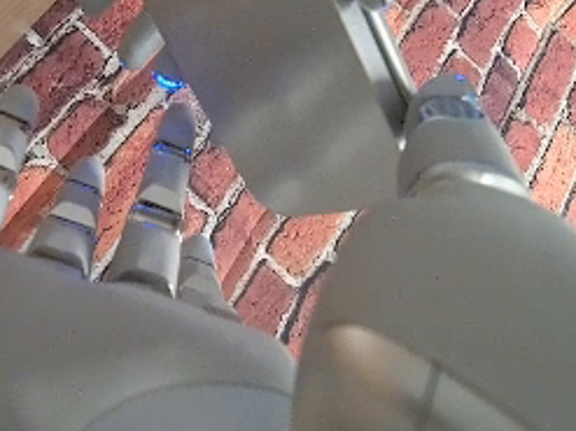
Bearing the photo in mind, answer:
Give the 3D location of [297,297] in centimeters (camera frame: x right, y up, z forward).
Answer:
(0.5, -8.6, 62.5)

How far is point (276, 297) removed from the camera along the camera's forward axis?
61.1 cm

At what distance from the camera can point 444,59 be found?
787 millimetres

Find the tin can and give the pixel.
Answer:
(264,33)

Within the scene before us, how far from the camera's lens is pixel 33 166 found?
509 millimetres

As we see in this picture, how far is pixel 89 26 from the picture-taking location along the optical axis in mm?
560

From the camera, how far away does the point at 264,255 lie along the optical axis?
2.015ft

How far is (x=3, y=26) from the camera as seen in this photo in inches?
18.26

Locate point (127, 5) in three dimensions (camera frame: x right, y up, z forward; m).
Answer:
(-0.195, 0.234, 0.584)

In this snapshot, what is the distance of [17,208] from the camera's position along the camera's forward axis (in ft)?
1.627

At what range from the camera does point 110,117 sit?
0.551 m
